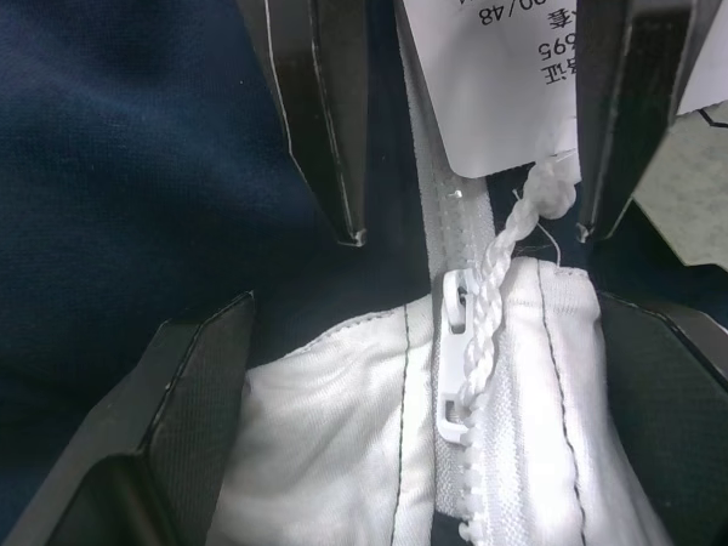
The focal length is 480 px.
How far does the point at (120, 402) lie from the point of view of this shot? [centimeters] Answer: Approximately 6.2 cm.
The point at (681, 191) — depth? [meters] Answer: Somewhere near 0.100 m.
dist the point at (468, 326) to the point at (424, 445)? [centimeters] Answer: It comes to 2.4 cm.
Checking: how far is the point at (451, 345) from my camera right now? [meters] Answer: It's 0.094 m away.
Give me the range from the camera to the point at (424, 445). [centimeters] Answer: 8.9 cm or so.
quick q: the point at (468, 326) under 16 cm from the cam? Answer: yes
